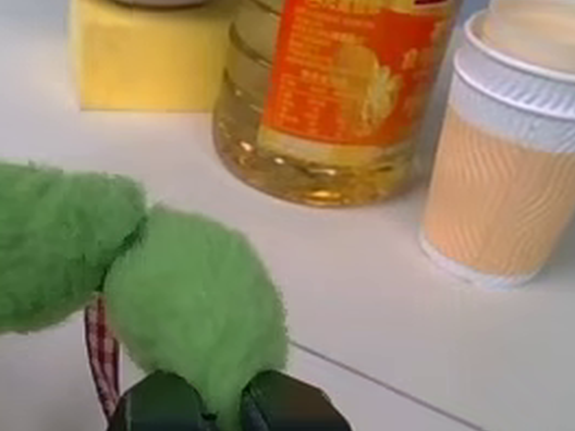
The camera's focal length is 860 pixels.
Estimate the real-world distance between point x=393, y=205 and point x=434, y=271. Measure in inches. Roughly 2.0 in.
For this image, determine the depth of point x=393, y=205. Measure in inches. Roughly 16.5 in.
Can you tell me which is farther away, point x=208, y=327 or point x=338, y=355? Point x=338, y=355.
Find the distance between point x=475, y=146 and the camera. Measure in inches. Roughly 14.5 in.
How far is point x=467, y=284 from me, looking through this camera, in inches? Roughly 14.8 in.
